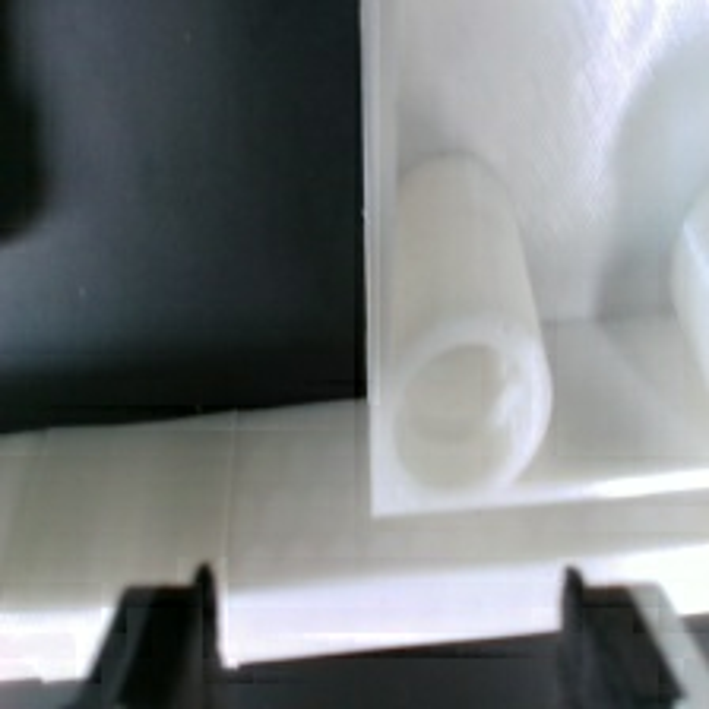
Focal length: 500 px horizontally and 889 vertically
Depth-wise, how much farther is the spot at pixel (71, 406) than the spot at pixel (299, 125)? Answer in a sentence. The spot at pixel (71, 406) is farther by 0.033 m.
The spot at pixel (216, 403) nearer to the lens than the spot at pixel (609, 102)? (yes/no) no
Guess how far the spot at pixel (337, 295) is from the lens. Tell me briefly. Estimated at 0.118 m.
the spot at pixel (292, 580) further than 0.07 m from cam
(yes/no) yes
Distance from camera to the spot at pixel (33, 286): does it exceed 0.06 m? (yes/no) yes
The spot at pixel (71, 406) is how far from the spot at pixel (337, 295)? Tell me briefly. Straight line: 0.074 m.
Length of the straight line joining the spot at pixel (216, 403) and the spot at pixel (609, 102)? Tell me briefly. Approximately 0.100 m.
